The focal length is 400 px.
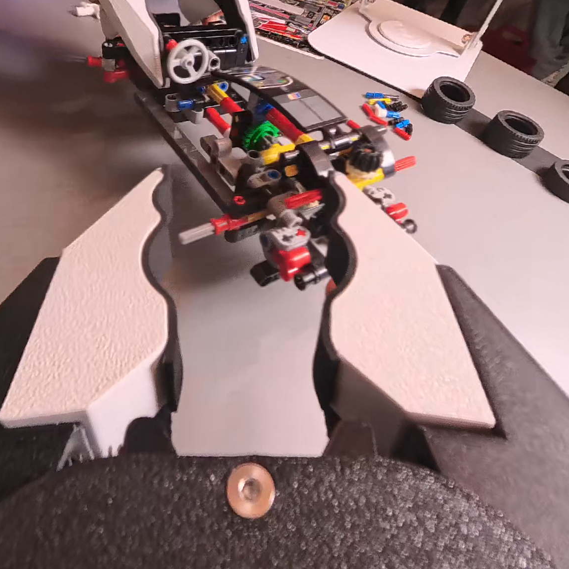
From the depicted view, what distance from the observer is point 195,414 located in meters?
0.190

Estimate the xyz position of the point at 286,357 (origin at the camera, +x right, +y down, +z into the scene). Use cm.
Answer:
(-0.1, 3.3, 21.4)

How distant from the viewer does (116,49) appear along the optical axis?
21.4cm

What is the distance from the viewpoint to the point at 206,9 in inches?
9.26

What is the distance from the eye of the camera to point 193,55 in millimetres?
186

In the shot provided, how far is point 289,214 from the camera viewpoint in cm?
15.9

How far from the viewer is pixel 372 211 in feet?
0.360

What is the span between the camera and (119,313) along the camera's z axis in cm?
7.8

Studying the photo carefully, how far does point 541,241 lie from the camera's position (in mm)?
307

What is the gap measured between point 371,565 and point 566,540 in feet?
0.085

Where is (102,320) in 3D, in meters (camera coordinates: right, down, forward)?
(-0.035, 0.006, 0.077)

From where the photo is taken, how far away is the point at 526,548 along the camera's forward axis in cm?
5.4

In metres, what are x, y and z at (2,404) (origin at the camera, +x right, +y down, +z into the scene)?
(-0.045, 0.018, 0.064)
